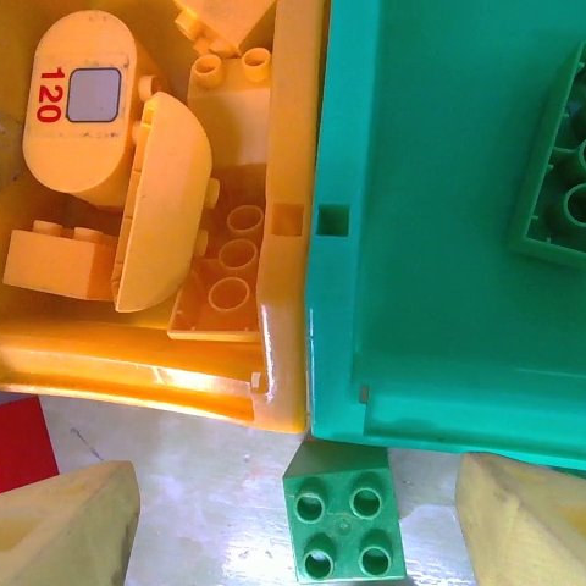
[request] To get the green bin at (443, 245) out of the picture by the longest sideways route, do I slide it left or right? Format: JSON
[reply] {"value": "left"}
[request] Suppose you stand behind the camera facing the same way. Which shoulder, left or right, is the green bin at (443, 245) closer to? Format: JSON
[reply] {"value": "right"}
